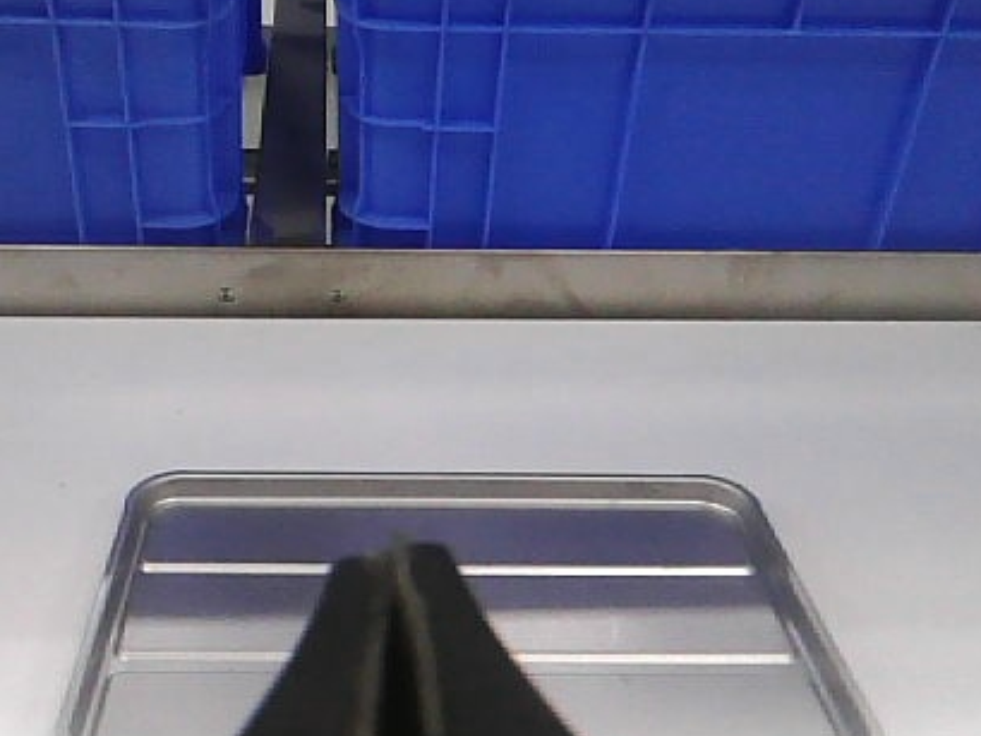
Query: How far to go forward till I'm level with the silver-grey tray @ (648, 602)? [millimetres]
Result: 247
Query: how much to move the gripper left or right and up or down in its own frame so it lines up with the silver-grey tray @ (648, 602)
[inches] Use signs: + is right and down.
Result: 3.5, 6.4
